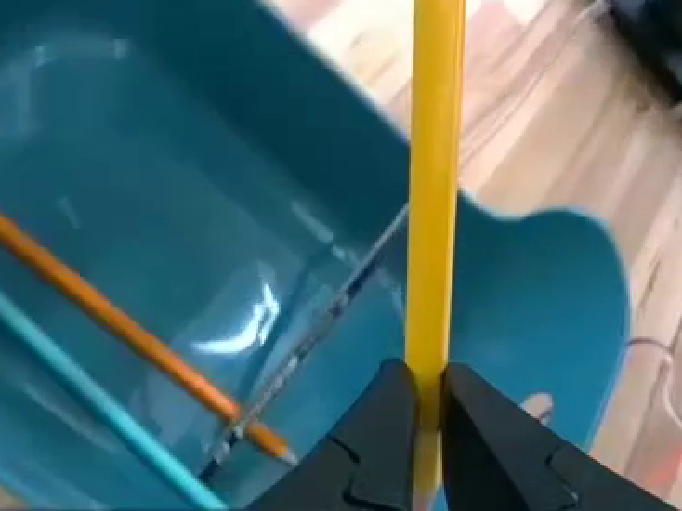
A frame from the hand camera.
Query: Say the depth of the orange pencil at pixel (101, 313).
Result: 26.2 cm
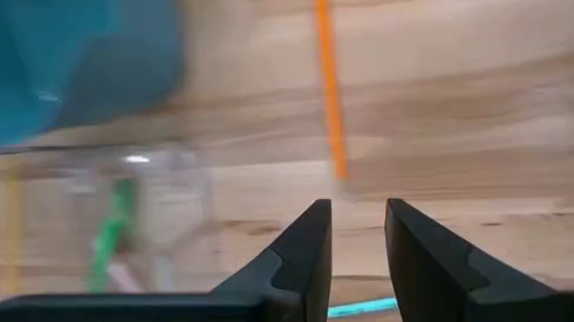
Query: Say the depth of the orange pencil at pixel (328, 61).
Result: 26.3 cm
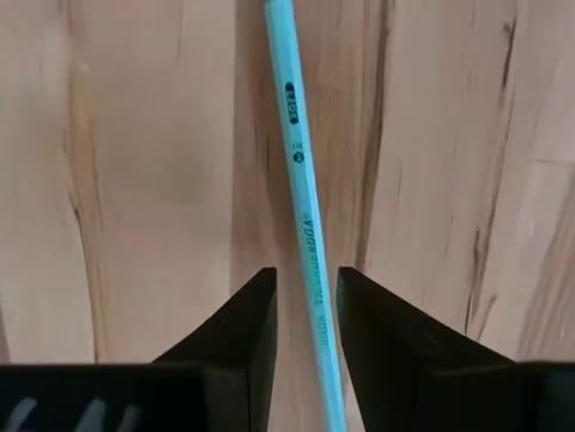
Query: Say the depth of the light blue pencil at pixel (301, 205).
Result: 11.7 cm
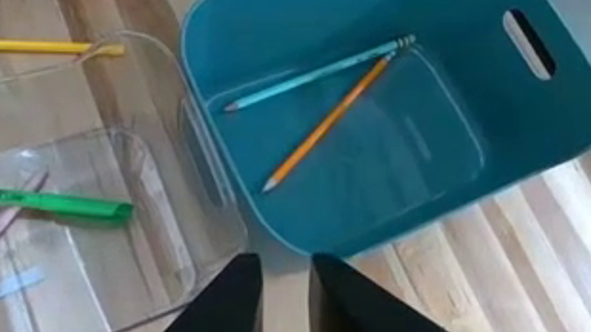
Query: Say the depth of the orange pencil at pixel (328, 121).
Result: 51.0 cm
